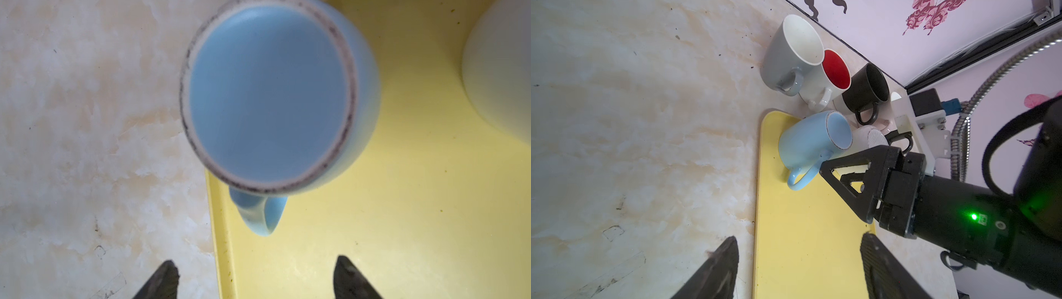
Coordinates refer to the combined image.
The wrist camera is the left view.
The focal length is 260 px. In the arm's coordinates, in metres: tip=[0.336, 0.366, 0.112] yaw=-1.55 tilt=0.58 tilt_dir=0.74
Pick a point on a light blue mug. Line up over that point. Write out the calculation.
Light blue mug: at (269, 90)
Going straight down, the gripper lands at: (304, 196)
Gap right in the picture ~ 0.010 m (as if seen from straight overhead; perspective puts the point's pixel left of the landing spot)
Gap up in the picture ~ 0.062 m
Picture right, in the arm's axes = (cos(yaw), sin(yaw)) = (cos(-1.55), sin(-1.55)) = (0.021, -1.000)
Picture up, in the arm's axes = (-sin(yaw), cos(yaw)) = (1.000, 0.021)
Move = gap right * picture right + gap up * picture up = 0.010 * (0.021, -1.000) + 0.062 * (1.000, 0.021) = (0.062, -0.009) m
New position = tip + move = (0.336, 0.366) + (0.062, -0.009) = (0.398, 0.357) m
Length of the move = sqrt(0.062**2 + (-0.009)**2) = 0.063 m
Lined up before moving (within 0.02 m)? 0.063 >= 0.02, so no
